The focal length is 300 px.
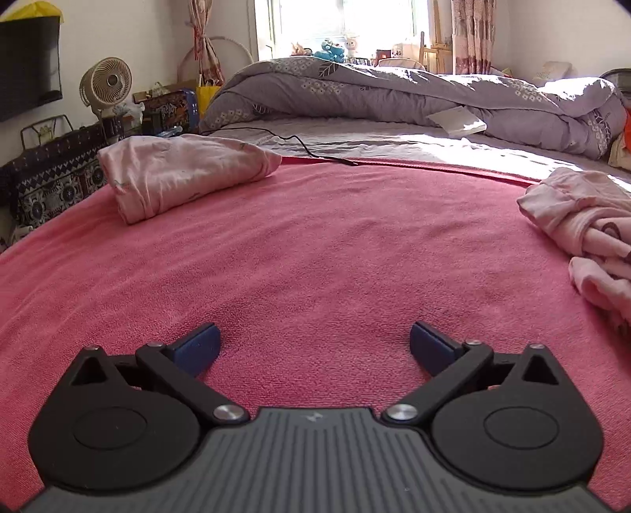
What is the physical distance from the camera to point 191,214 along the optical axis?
11.27 inches

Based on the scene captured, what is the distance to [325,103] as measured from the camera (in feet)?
2.85

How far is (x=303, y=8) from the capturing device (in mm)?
2230

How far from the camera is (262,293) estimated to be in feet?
0.57

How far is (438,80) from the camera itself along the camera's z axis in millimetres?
798

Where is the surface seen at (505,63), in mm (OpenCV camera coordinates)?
(1540, -1582, 1649)

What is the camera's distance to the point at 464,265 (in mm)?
194

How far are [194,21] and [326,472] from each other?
8.967 feet

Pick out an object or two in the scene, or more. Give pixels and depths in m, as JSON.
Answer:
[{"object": "pink blanket", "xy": [315, 257], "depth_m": 0.208}]

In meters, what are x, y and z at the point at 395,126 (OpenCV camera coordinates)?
(0.229, -0.383, 0.785)

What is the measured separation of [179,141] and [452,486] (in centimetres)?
45.7

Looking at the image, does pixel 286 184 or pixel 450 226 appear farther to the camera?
pixel 286 184

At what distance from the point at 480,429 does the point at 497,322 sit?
0.12 m

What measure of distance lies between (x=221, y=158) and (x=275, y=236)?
181 mm

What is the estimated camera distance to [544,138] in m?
0.71

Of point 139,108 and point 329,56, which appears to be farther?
point 329,56

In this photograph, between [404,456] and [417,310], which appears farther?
[417,310]

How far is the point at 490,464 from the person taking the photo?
3.7 cm
